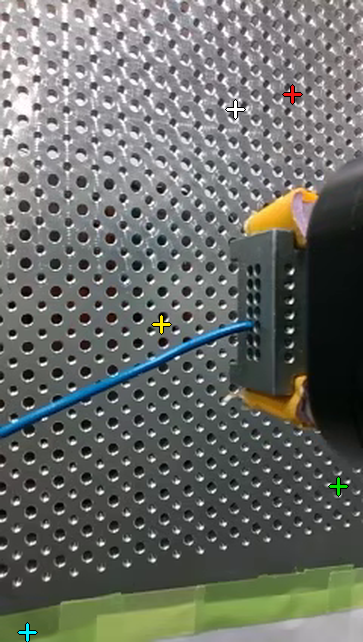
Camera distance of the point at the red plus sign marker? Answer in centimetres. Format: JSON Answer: {"value_cm": 38.7}
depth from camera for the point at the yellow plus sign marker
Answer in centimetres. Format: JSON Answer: {"value_cm": 35.9}
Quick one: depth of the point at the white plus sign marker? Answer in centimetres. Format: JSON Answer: {"value_cm": 37.2}
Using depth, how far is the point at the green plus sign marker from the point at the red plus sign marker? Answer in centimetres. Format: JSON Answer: {"value_cm": 34.6}
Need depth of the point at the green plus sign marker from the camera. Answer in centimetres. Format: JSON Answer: {"value_cm": 41.4}
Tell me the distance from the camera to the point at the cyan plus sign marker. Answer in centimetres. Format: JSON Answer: {"value_cm": 33.6}
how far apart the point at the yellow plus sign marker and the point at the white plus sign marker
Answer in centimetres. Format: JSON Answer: {"value_cm": 18.5}
